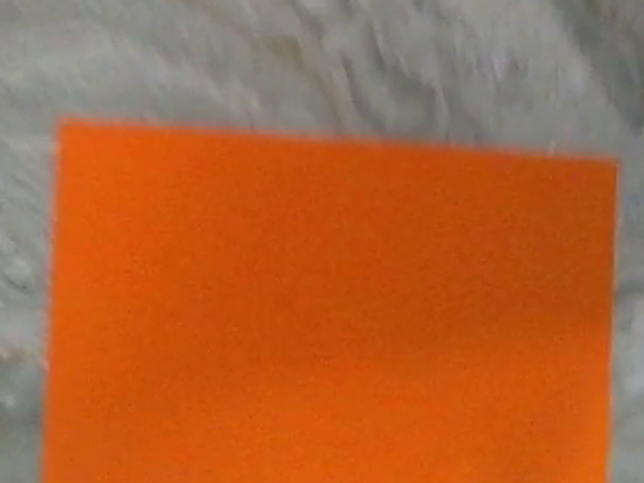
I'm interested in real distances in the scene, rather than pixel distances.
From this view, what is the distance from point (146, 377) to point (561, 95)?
0.543ft

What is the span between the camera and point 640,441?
316mm

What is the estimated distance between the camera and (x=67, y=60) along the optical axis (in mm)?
196

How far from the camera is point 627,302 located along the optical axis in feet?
1.01

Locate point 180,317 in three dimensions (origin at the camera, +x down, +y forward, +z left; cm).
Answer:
(1.9, 21.8, 3.6)

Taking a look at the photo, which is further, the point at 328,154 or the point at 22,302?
the point at 328,154

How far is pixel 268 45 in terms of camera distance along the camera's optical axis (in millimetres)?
224

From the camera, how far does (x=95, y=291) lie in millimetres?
205

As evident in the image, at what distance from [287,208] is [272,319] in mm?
30

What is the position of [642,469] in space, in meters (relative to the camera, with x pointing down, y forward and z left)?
(0.082, 0.318, -0.116)

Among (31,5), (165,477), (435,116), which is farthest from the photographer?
(435,116)

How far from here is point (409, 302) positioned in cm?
25.6

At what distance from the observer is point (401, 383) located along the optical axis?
25.6 cm

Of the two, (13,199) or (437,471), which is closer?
(13,199)

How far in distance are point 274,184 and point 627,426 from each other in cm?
16.9

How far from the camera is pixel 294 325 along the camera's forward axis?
0.23m

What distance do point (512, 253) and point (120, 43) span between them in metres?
0.14

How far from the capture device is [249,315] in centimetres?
22.8

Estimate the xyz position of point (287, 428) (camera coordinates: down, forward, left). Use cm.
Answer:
(5.1, 23.7, 1.0)

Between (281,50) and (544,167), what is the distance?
0.343ft

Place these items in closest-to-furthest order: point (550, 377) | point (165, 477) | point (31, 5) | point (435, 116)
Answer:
point (31, 5), point (165, 477), point (435, 116), point (550, 377)

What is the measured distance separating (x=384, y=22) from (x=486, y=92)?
0.144 ft

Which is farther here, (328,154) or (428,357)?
(428,357)
